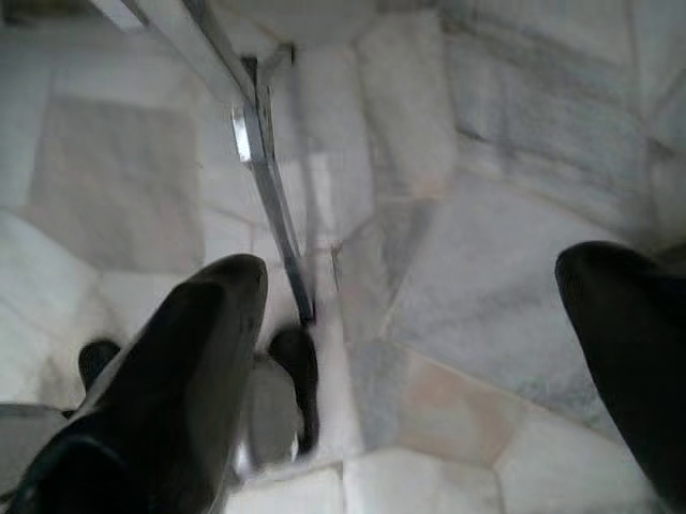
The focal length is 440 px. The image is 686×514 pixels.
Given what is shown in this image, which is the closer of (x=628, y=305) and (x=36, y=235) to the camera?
(x=628, y=305)

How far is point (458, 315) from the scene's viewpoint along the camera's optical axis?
65.4 cm

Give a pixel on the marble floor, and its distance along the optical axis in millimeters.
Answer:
[482, 213], 657 millimeters

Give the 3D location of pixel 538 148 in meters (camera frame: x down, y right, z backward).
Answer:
(-0.156, 0.297, -0.659)

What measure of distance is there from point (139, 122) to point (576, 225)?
684 millimetres

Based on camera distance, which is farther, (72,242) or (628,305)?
(72,242)

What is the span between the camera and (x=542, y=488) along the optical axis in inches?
25.81

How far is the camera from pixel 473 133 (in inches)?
25.89

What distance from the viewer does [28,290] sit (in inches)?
25.53

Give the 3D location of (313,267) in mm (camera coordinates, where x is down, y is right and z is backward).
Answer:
(25, -46, -652)

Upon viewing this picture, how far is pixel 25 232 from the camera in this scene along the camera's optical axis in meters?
0.65

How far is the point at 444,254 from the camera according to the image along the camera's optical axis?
655 millimetres

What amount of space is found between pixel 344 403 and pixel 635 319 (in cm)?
61.9

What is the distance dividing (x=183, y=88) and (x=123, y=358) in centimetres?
67.8

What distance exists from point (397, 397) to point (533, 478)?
243mm

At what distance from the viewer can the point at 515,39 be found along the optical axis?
0.66 meters

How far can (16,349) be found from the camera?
0.65 meters

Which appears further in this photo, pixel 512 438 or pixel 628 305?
pixel 512 438
